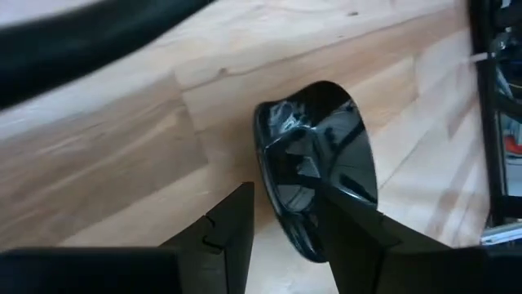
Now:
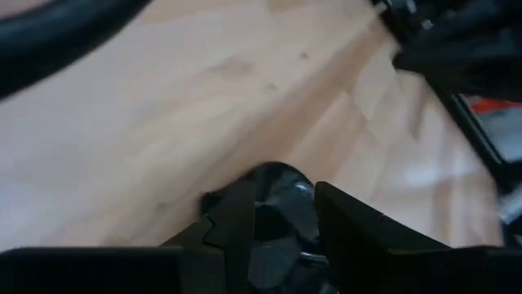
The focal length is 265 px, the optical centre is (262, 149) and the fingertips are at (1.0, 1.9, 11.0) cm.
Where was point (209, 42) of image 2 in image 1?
out of view
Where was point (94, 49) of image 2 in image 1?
out of view
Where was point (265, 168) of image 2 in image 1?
[326, 86]
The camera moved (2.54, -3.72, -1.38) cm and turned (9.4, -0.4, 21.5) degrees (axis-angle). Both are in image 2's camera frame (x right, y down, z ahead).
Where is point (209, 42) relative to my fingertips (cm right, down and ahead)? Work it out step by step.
Same point in image 1: out of view, so can't triangulate
Depth by eye: about 20.6 cm
Right of the camera = (x - centre x) * depth / focal length = (209 - 262) * 20.6 / 265 = -4.1 cm
Down from the camera = (y - centre y) * depth / focal length = (42 - 149) * 20.6 / 265 = -8.3 cm
Offset = (right, down, depth) - fingertips = (-4.1, -8.3, 20.6) - (1.0, 1.9, 11.0) = (-5.1, -10.2, 9.6) cm
Between the fingers? no
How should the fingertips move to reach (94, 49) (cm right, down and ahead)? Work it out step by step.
Same point in image 1: out of view, so can't triangulate
Depth by eye: about 15.0 cm
Right of the camera: about -9.7 cm
Down from the camera: about -5.8 cm
Offset = (right, down, depth) - fingertips = (-9.7, -5.8, 15.0) - (1.0, 1.9, 11.0) = (-10.7, -7.7, 4.0) cm
Between the fingers? no
